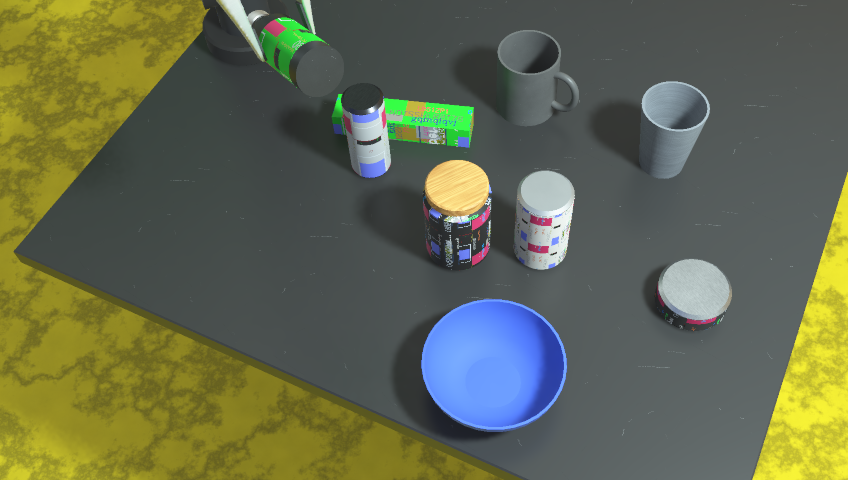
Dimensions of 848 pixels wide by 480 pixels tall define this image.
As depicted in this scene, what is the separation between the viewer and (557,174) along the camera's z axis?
1104 mm

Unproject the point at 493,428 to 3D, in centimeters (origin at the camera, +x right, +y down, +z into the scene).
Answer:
(7.3, 19.9, 100.3)

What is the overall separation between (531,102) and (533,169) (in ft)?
0.294

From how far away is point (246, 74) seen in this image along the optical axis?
1.384 meters

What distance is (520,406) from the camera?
106.9 centimetres

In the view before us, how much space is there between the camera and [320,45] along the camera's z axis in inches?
33.73

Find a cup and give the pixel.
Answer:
[671, 112]

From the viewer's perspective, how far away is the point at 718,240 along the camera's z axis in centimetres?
118.9

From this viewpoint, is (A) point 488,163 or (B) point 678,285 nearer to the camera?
(B) point 678,285

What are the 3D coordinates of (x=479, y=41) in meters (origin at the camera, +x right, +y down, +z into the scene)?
(0.082, -0.293, 1.402)

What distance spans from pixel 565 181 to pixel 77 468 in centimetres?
120.2

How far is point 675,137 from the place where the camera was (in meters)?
1.161

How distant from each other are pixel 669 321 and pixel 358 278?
14.92 inches

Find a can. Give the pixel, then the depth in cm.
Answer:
(693, 294), 110.7 cm

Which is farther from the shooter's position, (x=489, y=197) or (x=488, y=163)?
(x=488, y=163)

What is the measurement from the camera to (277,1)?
55.81 inches

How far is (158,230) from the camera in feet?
4.049

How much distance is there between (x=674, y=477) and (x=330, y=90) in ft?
1.803

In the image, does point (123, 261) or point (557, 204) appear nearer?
point (557, 204)
